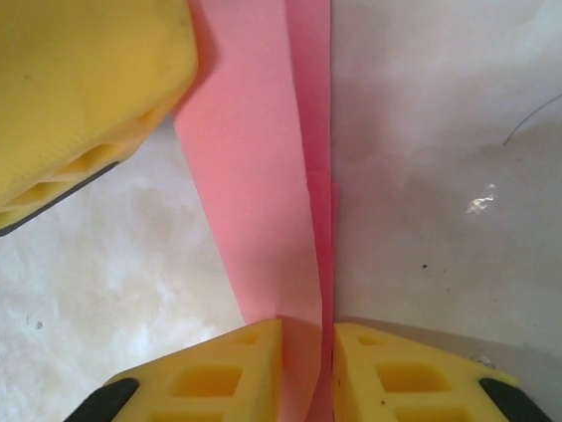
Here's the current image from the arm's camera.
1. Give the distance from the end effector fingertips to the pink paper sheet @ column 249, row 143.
Around 4.8 cm, I'd say.
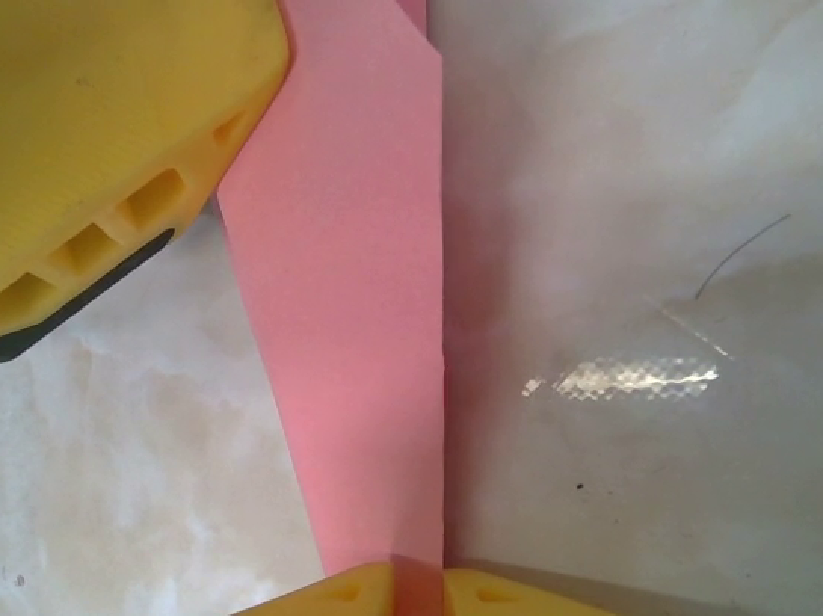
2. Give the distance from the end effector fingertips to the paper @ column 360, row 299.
Around 4.7 cm, I'd say.
